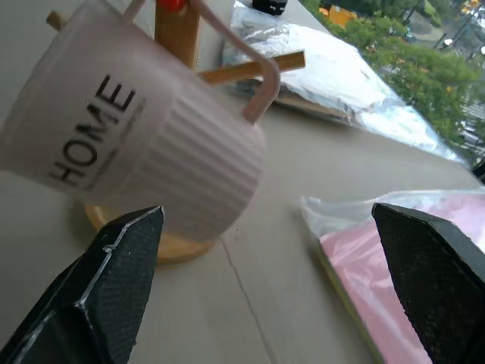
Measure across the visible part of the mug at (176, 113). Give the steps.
Actual span ≈ 10.8 cm
Opposite edges: (37, 63), (265, 145)
Span in the image = √((265 - 37)² + (145 - 63)²) = 242 px
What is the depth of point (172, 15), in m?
0.129
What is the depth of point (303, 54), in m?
0.155
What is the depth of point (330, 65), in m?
0.430
